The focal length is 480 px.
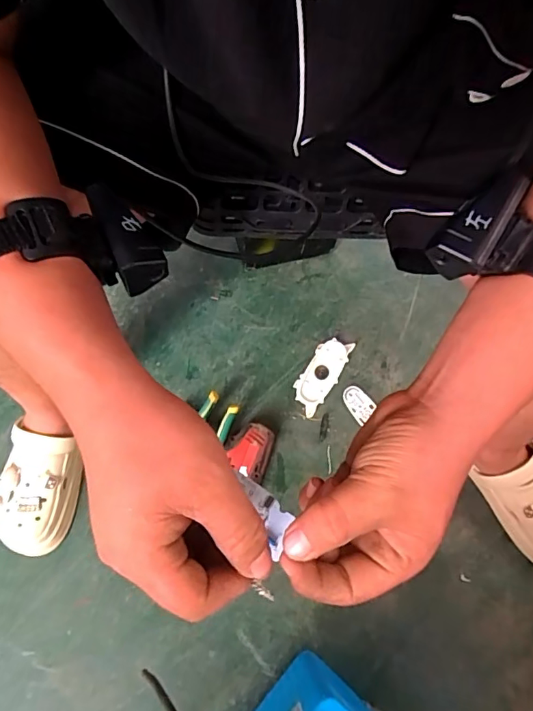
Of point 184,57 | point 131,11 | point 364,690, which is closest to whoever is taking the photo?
point 131,11

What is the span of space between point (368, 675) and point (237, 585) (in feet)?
1.927

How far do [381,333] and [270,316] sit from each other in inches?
8.05

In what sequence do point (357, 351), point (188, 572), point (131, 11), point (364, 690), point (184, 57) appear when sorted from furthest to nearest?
point (357, 351), point (364, 690), point (184, 57), point (131, 11), point (188, 572)

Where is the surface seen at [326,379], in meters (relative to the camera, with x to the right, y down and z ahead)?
(0.104, 0.042, 0.840)

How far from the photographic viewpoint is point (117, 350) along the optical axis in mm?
255

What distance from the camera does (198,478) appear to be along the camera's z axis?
22.6 cm

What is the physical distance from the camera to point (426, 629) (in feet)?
2.359

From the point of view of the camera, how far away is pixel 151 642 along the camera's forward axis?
0.705m

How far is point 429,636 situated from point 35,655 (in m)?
0.578

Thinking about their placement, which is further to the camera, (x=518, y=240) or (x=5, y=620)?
(x=5, y=620)

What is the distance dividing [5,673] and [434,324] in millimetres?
876

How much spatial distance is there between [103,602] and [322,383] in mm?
484

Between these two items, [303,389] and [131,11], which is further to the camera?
[303,389]

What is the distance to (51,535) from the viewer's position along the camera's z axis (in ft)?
2.394

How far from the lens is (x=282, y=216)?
661 millimetres

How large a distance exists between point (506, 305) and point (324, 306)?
620 millimetres

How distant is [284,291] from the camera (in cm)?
90.7

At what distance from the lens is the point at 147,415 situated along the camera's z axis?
23.6cm

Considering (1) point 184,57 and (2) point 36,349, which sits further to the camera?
(1) point 184,57

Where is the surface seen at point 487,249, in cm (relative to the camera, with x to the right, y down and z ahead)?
(13.1, -6.3, 28.7)

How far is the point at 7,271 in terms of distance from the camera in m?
0.252

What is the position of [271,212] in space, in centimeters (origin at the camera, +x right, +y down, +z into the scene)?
(0.7, -19.3, 65.5)
